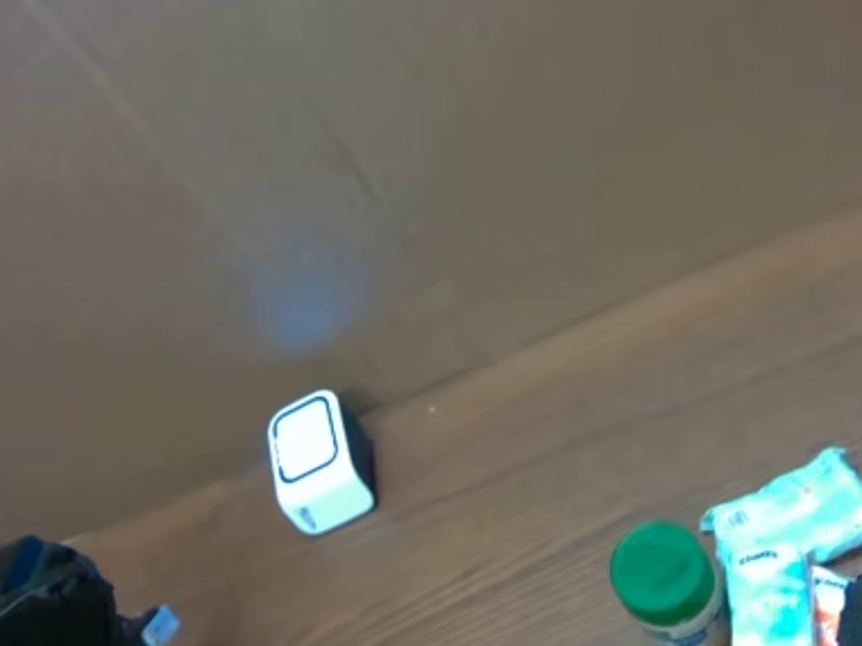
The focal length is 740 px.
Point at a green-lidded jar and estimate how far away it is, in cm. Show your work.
Pixel: (665, 576)
Edge pixels: (636, 618), (713, 562)
Size in pixels = sqrt((713 - 636)**2 + (618 - 562)**2) = 95 px
True size ~ 6.2 cm
Depth = focal length * true size / size in pixels = 740 * 6.2 / 95 = 48.3 cm
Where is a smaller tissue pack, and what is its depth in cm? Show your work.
Pixel: (772, 601)
Edge pixels: (731, 608), (810, 602)
Size in pixels = sqrt((810 - 731)**2 + (608 - 602)**2) = 79 px
True size ~ 4.9 cm
Depth = focal length * true size / size in pixels = 740 * 4.9 / 79 = 45.9 cm
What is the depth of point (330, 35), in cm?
60.6
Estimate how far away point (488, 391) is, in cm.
81.7
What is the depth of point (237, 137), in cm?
65.8
